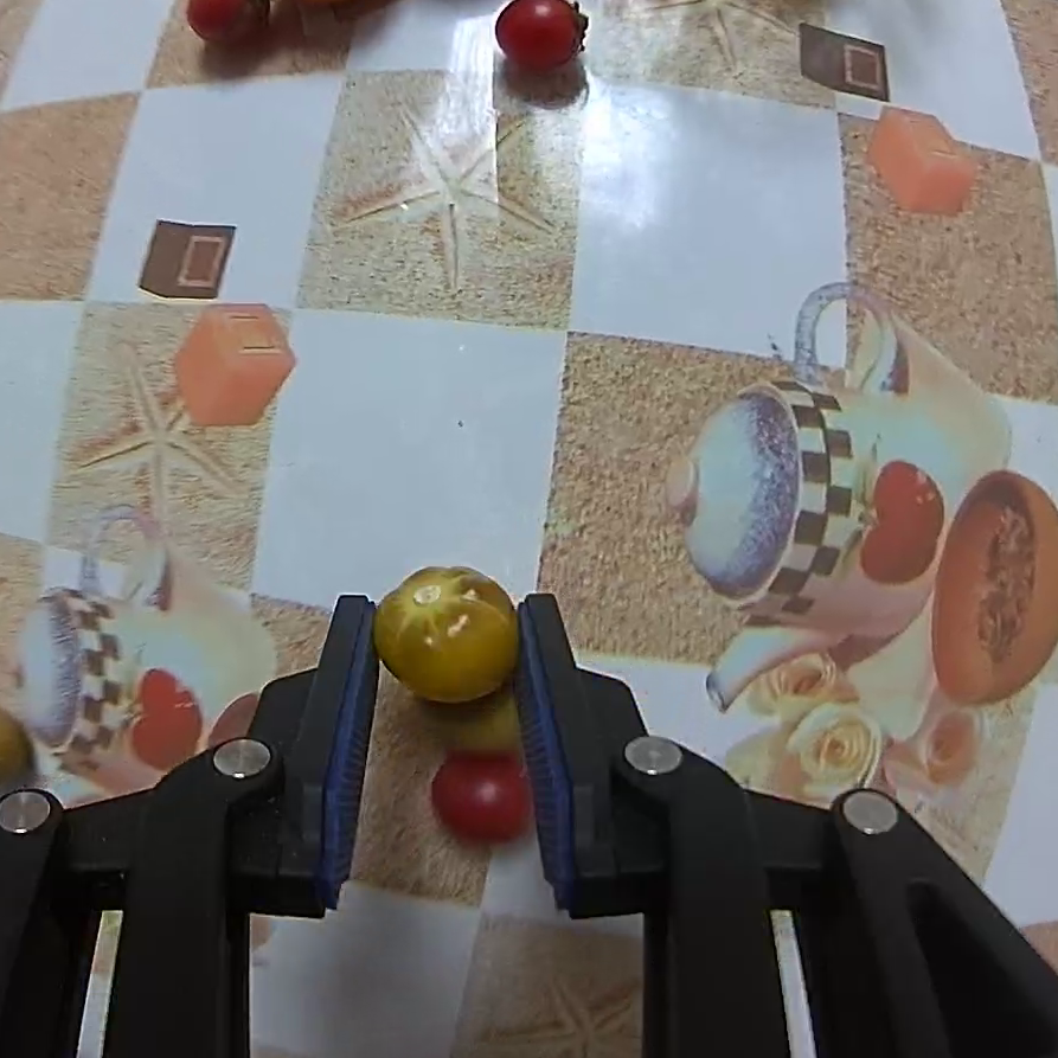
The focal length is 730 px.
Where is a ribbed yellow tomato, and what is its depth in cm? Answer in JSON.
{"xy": [443, 624], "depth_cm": 10.7}
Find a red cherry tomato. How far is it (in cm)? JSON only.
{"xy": [482, 796], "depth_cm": 12.9}
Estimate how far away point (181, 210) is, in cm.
17.5
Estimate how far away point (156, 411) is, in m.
0.169
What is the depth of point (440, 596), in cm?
11.0
